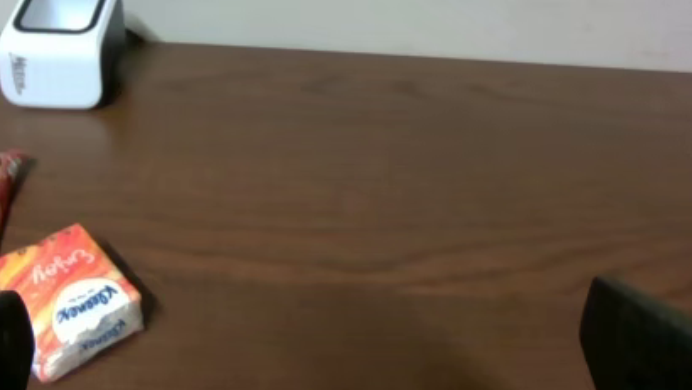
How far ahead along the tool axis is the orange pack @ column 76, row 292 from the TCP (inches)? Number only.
5.4
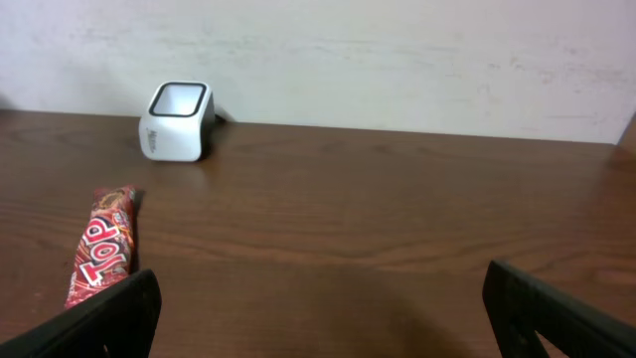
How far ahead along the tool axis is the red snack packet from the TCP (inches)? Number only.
6.9
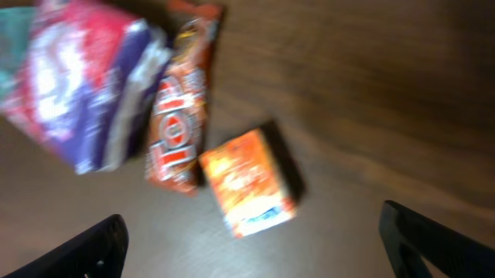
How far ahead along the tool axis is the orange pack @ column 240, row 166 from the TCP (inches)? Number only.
3.6
